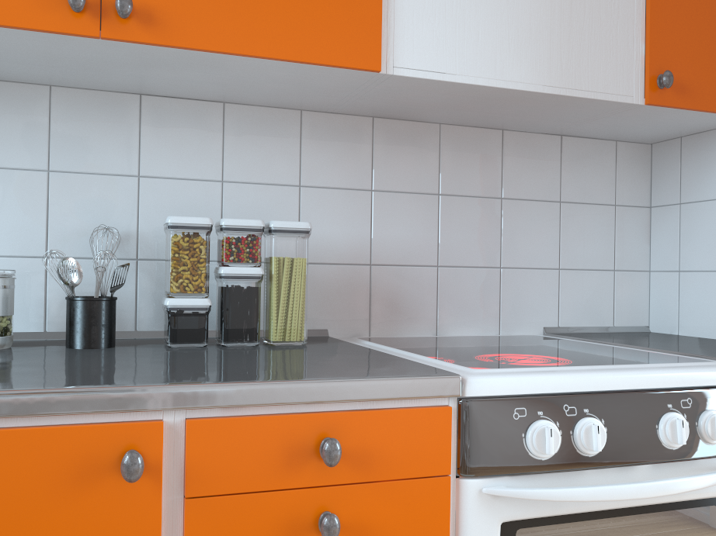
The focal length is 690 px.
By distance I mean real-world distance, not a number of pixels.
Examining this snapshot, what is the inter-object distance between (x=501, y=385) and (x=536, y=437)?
10 centimetres

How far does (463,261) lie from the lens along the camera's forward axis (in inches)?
71.4

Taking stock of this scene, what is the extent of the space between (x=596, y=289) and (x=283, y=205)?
0.93 meters

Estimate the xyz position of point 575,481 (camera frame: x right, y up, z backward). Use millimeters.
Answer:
(354, -347, -1126)

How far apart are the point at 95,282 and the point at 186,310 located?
206 mm

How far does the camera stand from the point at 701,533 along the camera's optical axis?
1.22 meters

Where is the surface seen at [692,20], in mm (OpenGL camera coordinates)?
(775, 575, -1619)

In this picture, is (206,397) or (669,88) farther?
(669,88)

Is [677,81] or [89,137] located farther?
[677,81]

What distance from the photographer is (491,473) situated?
1066 millimetres

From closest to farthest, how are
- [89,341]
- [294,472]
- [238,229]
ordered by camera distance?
[294,472] < [89,341] < [238,229]

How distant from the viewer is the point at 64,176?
148 centimetres

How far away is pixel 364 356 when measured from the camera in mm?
1267

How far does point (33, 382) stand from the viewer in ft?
2.96

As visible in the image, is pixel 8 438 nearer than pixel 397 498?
Yes

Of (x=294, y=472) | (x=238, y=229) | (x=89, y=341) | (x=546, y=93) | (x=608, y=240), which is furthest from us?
(x=608, y=240)

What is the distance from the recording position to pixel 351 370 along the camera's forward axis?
108 centimetres

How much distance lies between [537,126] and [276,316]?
0.88 metres

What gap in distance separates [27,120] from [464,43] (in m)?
0.94

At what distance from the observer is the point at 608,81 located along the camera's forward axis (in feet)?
5.09

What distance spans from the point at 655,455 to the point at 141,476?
83 cm

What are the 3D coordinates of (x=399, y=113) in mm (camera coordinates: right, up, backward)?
(102, 379, -1694)

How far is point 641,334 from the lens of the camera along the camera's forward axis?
1906 millimetres
